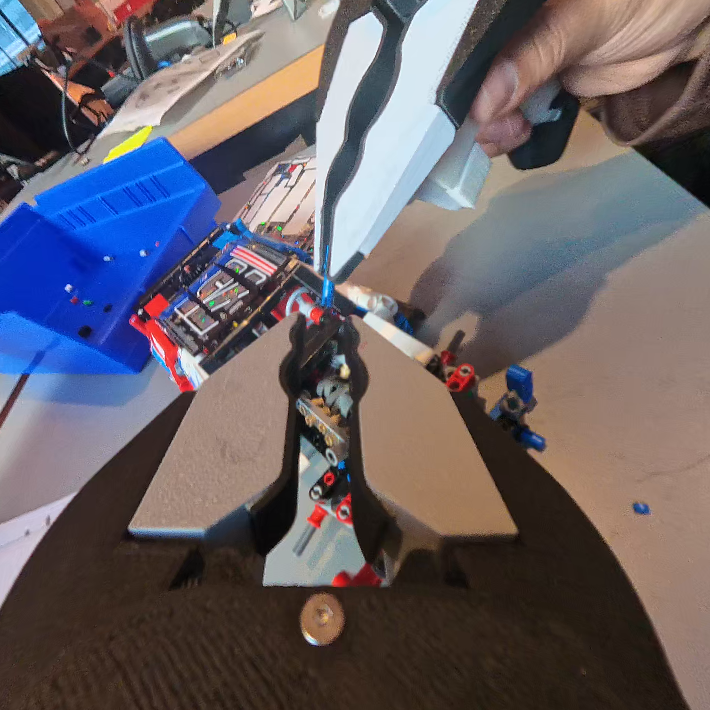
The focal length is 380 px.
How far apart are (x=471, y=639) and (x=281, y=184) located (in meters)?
0.435

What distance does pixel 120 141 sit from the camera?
0.515m

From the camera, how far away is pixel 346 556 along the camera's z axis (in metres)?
0.173

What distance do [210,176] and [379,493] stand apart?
0.514 metres

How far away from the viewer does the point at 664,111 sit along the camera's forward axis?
0.578ft

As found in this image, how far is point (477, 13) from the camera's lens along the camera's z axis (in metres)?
0.112

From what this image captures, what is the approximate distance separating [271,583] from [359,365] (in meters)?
0.136

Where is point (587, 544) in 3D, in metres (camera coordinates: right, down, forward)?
(0.038, 0.031, 0.066)

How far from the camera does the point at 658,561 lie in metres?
0.138

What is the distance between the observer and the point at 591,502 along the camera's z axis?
0.154m

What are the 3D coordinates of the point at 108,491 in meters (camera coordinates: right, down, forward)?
(-0.046, 0.025, 0.067)

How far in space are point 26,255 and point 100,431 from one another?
1.084 feet

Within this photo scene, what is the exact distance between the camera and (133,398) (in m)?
0.302

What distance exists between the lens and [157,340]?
248 millimetres

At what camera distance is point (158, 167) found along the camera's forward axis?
1.196 feet

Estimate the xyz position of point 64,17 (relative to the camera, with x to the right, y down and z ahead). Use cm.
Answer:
(-218.5, -252.5, 266.0)

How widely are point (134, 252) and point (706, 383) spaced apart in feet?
1.795

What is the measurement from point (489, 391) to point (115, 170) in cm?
42.5
